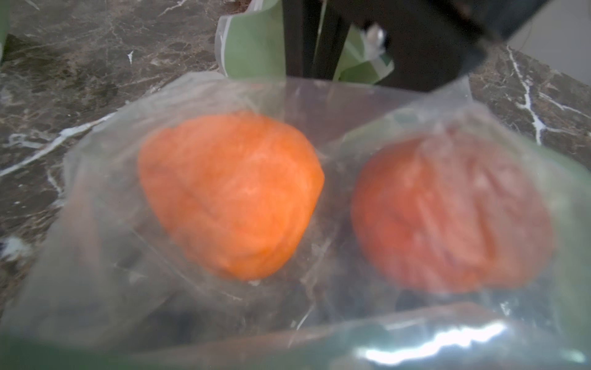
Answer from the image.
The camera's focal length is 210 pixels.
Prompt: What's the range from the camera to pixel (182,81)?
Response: 0.171 meters

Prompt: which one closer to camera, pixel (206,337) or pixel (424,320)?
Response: pixel (424,320)

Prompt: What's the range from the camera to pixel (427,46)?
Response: 0.053 meters

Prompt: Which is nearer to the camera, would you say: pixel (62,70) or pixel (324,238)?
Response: pixel (324,238)

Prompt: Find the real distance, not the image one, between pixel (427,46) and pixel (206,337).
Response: 0.131 meters

